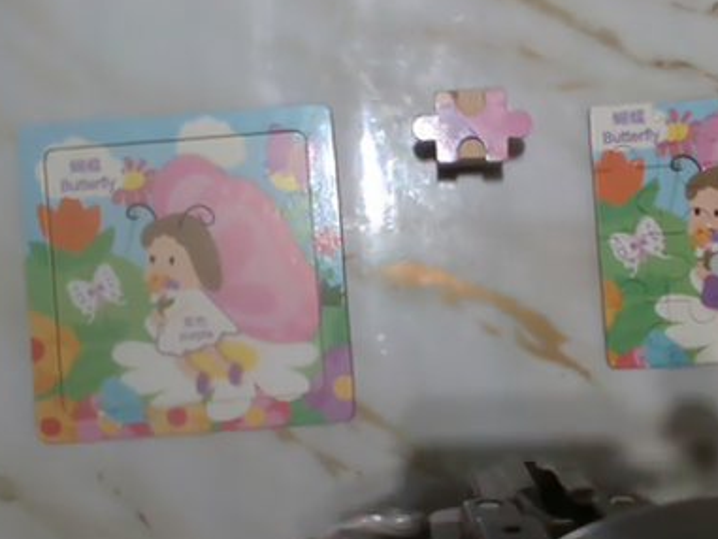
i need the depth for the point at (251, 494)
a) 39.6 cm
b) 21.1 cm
a) 39.6 cm
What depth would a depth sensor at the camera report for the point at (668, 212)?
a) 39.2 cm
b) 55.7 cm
a) 39.2 cm
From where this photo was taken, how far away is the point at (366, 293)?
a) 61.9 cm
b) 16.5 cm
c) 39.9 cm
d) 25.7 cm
c) 39.9 cm
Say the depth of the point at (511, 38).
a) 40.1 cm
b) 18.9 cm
a) 40.1 cm
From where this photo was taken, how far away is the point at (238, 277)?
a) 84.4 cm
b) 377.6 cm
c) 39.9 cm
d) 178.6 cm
c) 39.9 cm
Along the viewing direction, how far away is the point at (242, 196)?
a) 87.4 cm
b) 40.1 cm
b) 40.1 cm
